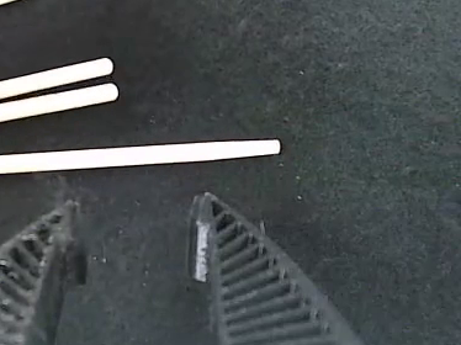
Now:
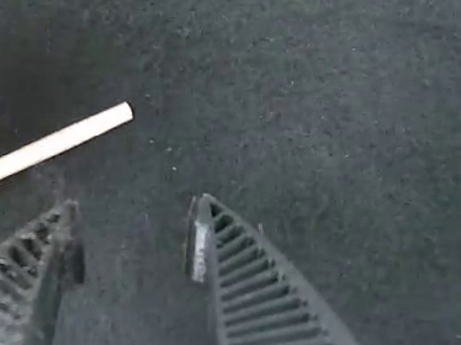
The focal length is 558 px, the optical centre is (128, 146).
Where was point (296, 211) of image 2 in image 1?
[414, 271]
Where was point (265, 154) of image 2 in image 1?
[393, 207]
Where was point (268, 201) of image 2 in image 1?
[388, 254]
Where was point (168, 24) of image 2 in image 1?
[318, 53]
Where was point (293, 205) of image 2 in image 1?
[413, 264]
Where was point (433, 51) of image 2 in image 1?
out of view
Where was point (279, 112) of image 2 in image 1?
[414, 169]
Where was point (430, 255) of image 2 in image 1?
out of view
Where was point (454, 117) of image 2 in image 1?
out of view
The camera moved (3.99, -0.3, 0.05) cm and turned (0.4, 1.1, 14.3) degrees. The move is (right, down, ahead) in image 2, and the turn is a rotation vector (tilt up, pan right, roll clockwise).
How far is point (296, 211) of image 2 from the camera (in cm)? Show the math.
In image 1: (414, 271)
Lens distortion: small
Without the rotation = (414, 271) rotated by (-0.4, -1.1, -14.3) degrees = (423, 201)
Parallax in x = 423 - 296 = 127 px
Pixels from centre = 423 - 128 = 295 px
Depth = (focal length · move right - pixels from centre · move ahead) / parallax = (558 · 3.99 - 295 · 0.05) / 127 = (2226.42 - 14.75) / 127 = 2211.67 / 127 = 17.4 cm
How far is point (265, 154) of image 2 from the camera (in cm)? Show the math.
In image 1: (393, 207)
Lens distortion: small
Without the rotation = (393, 207) rotated by (-0.4, -1.1, -14.3) degrees = (387, 145)
Parallax in x = 387 - 265 = 122 px
Pixels from centre = 387 - 128 = 259 px
Depth = (focal length · move right - pixels from centre · move ahead) / parallax = (558 · 3.99 - 259 · 0.05) / 122 = (2226.42 - 12.95) / 122 = 2213.47 / 122 = 18.1 cm
